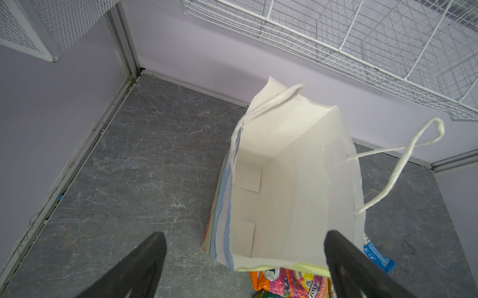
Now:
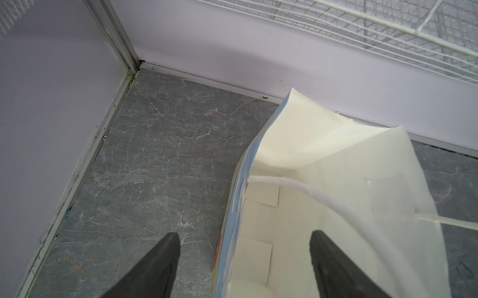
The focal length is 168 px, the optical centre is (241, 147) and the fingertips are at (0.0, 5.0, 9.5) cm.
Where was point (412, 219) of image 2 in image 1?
[345, 162]
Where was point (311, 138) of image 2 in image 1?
[283, 119]
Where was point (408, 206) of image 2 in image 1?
[343, 154]
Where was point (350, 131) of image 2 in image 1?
[308, 110]
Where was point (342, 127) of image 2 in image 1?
[302, 104]
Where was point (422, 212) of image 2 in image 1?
[350, 155]
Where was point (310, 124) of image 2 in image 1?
[282, 104]
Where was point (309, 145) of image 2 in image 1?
[282, 126]
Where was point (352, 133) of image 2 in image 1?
[309, 112]
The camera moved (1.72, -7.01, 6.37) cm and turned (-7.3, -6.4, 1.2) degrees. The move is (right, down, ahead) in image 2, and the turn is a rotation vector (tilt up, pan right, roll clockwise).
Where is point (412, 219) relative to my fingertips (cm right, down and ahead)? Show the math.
Match in image 1: (345, 162)
Lens distortion: small
Corrected for the turn = (345, 162) rotated by (7.3, 6.4, -1.2) degrees = (373, 138)
Disparity in y = 138 - 219 = -81 px
Pixels from centre = 138 - 147 = -9 px
Depth = (focal length * move down - pixels from centre * move ahead) / disparity = (168 * (-7.01) - (-9) * 6.37) / (-81) = (-1177.68 - (-57.33)) / (-81) = -1120.35 / (-81) = 13.8 cm
Right of the camera: about 14.1 cm
Down from the camera: about 5.6 cm
Offset = (right, down, depth) - fingertips = (14.1, 5.6, 13.8) - (0.0, 5.0, 9.5) = (14.1, 0.6, 4.3) cm
If I closed now, would that point be between the fingertips? no
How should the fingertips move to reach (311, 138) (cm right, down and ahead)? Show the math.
Match in image 1: (283, 119)
Lens distortion: small
Corrected for the turn = (283, 119) rotated by (7.3, 6.4, -1.2) degrees = (304, 94)
Disparity in y = 94 - 138 = -44 px
Pixels from centre = 94 - 147 = -53 px
Depth = (focal length * move down - pixels from centre * move ahead) / disparity = (168 * (-7.01) - (-53) * 6.37) / (-44) = (-1177.68 - (-337.61)) / (-44) = -840.07 / (-44) = 19.1 cm
Right of the camera = (x - centre x) * depth / focal length = (311 - 241) * 19.1 / 168 = 8.0 cm
Down from the camera = (y - centre y) * depth / focal length = (138 - 147) * 19.1 / 168 = -1.0 cm
Offset = (right, down, depth) - fingertips = (8.0, -1.0, 19.1) - (0.0, 5.0, 9.5) = (8.0, -6.0, 9.6) cm
If I closed now, would that point be between the fingertips? no
